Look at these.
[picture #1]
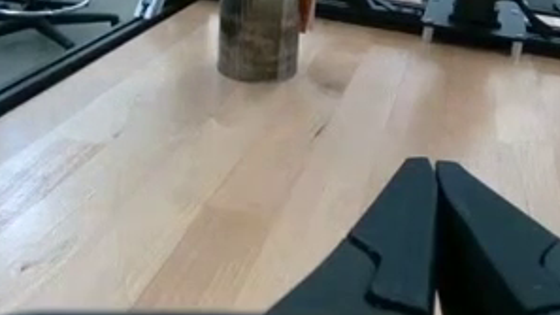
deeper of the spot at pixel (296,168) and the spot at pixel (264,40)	the spot at pixel (264,40)
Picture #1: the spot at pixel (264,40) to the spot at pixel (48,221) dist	9.8 in
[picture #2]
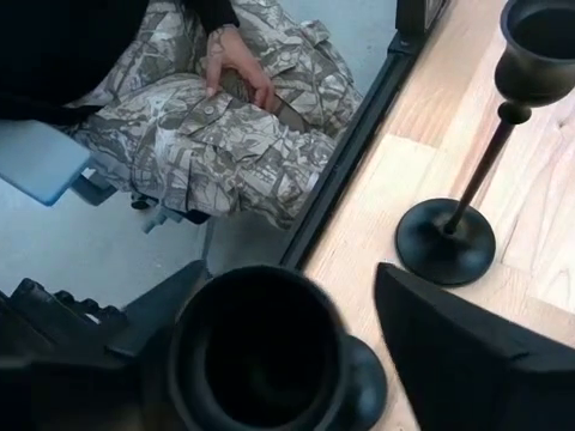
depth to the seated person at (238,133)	21.9 in
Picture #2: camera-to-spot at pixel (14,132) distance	18.9 in
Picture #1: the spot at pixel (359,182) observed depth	17.2 in
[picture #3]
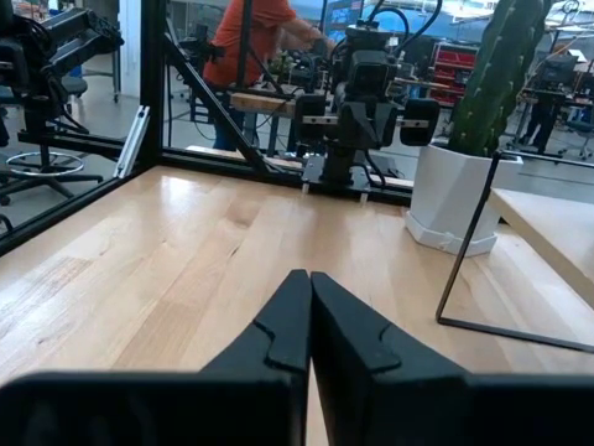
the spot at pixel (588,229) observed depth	11.1 in
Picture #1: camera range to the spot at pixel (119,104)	20.5 in
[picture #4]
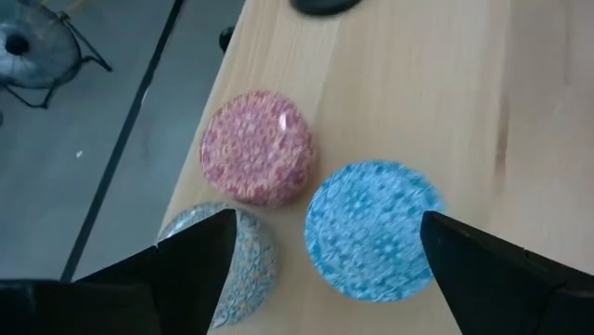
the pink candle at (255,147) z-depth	6.3 in
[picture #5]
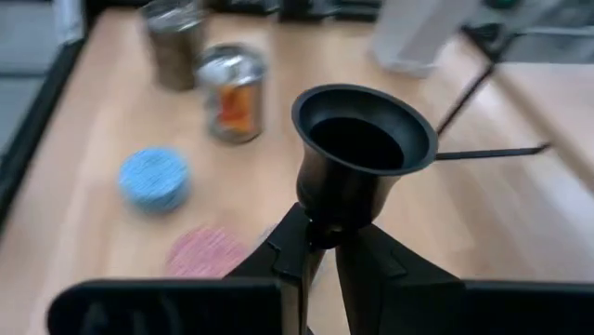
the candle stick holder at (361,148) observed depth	3.6 in
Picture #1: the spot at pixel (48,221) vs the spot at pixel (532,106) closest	the spot at pixel (48,221)
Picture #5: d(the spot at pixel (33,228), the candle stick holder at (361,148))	12.9 in
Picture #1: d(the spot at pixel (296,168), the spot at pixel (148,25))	13.4 in
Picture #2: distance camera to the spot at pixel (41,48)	18.4 in
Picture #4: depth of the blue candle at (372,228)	5.2 in
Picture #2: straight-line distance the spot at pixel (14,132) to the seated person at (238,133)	11.7 in
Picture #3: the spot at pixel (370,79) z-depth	21.3 in
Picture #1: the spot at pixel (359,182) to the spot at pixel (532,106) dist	9.3 in
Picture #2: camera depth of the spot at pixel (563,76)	4.7 in
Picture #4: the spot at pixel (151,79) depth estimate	69.8 in
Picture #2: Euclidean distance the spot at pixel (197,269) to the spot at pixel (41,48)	20.5 in
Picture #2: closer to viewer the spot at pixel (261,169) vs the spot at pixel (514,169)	the spot at pixel (514,169)
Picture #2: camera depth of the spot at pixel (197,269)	3.8 in
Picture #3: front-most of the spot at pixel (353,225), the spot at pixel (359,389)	the spot at pixel (359,389)
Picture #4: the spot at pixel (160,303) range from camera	2.4 in
